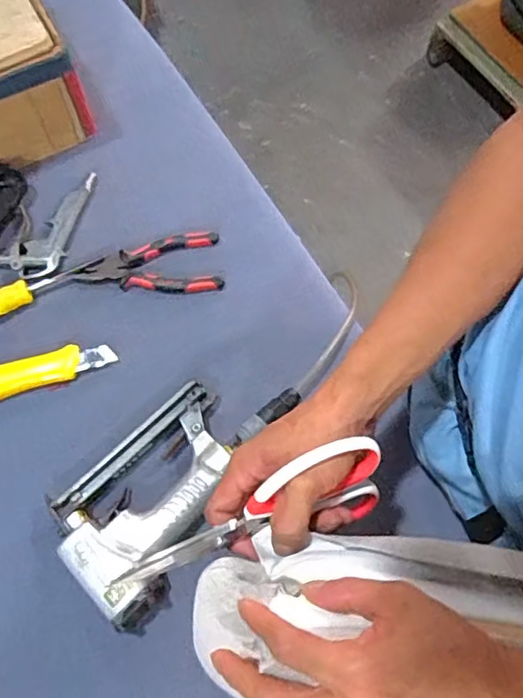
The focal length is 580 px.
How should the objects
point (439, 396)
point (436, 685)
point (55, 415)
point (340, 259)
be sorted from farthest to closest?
point (340, 259)
point (55, 415)
point (439, 396)
point (436, 685)

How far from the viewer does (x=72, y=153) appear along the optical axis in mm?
660

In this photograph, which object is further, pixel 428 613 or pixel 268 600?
pixel 268 600

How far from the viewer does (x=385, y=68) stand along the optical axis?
1.68 meters

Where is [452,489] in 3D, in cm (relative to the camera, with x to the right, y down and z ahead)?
(16.4, 12.1, 49.8)

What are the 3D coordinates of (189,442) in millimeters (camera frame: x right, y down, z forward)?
(-68, 88, 547)

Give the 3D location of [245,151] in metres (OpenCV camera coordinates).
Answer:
(-0.043, -0.518, 1.516)

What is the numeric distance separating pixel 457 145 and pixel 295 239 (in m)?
1.10

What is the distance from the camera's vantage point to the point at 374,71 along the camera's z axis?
1.69 metres

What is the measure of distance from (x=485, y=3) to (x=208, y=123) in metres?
1.21

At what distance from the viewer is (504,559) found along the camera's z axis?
1.167ft

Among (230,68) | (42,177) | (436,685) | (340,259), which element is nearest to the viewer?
(436,685)

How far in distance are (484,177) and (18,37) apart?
464 mm

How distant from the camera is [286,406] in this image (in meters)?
0.55

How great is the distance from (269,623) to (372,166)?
4.590 ft

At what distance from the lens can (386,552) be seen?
1.213 ft

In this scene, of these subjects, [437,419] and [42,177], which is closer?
[437,419]

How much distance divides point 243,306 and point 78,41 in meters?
0.39

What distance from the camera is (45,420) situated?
56.4cm

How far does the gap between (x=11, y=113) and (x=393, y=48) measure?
4.696 ft

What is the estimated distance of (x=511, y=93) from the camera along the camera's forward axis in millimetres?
1515

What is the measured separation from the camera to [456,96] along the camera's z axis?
1517 millimetres

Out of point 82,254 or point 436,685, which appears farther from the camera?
point 82,254
